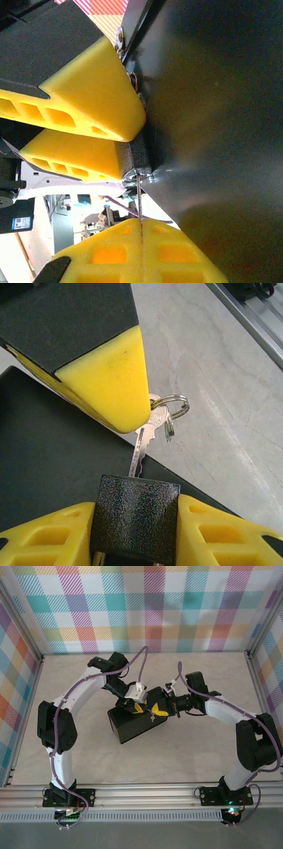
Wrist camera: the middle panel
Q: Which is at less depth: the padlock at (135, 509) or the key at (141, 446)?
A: padlock
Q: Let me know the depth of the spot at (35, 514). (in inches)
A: 3.9
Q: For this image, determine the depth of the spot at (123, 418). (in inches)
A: 3.6
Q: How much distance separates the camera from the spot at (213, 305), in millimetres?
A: 365
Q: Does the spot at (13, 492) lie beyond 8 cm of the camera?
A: Yes
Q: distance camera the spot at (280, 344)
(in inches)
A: 13.1
